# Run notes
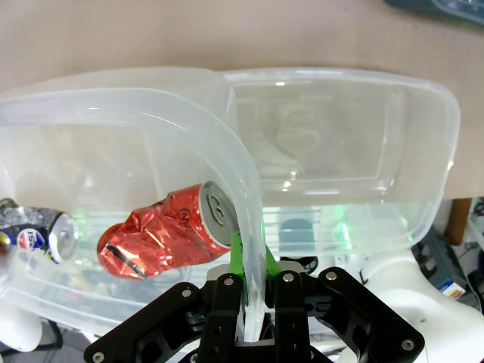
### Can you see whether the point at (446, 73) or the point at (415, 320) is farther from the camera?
the point at (415, 320)

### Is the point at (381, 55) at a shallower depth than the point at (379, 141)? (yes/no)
yes

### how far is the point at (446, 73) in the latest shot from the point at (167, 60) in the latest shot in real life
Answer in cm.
36.8 cm

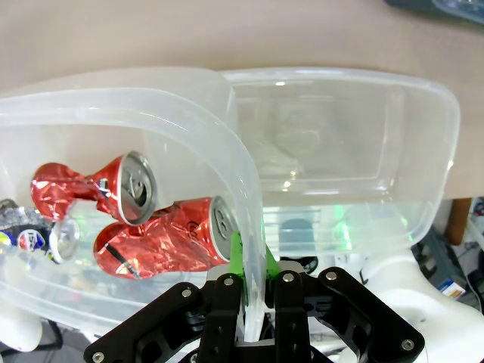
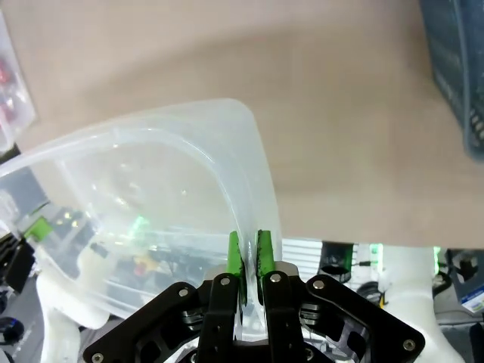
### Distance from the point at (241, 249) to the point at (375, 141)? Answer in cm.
25.6 cm

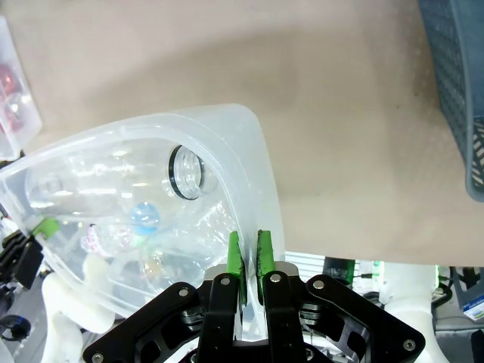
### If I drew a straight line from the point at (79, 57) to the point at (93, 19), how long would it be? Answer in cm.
7.6 cm

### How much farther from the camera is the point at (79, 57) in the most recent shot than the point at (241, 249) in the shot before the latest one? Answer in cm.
22.0 cm

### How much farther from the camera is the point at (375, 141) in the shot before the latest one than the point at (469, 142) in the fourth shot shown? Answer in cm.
16.7 cm

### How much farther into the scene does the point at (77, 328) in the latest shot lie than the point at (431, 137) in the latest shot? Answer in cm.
37.0 cm

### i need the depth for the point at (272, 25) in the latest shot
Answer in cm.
25.0 cm

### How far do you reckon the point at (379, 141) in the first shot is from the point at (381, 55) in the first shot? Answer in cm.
11.7 cm

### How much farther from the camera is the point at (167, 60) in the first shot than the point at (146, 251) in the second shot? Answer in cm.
11.7 cm

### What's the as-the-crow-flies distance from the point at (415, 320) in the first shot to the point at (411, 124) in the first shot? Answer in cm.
29.1 cm

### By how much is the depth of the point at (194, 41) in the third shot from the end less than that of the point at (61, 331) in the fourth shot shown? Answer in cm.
31.4 cm

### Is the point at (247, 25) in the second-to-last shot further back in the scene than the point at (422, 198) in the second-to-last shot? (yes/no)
no

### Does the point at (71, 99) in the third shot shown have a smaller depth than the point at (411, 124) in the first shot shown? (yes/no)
no

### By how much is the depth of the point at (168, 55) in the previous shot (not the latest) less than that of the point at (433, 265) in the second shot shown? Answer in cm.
98.5 cm

